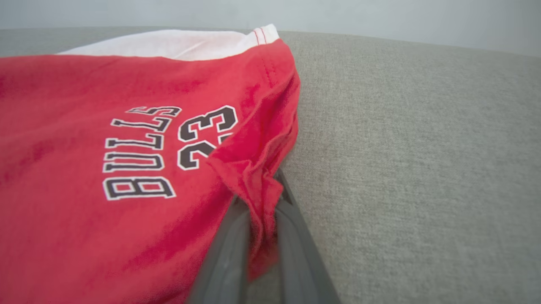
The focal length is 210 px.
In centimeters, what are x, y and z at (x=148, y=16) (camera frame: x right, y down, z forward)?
(-22.9, -28.0, 37.1)

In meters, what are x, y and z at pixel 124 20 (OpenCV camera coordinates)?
(-0.283, -0.283, 0.381)

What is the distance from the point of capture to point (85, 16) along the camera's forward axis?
0.385m

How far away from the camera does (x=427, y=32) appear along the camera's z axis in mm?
319

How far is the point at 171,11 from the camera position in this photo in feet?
1.179

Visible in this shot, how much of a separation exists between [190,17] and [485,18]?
1.544 ft

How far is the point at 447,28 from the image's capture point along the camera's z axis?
30.9cm

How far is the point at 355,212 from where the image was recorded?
0.092 meters

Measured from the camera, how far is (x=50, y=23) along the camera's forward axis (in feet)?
1.330

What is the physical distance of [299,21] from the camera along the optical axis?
1.119ft

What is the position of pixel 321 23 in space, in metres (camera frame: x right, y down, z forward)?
(0.080, -0.239, 0.339)

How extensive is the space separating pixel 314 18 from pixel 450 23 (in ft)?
0.680

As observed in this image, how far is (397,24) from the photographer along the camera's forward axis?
0.319 metres

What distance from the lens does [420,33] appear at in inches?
12.74

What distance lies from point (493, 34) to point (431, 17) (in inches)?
4.05
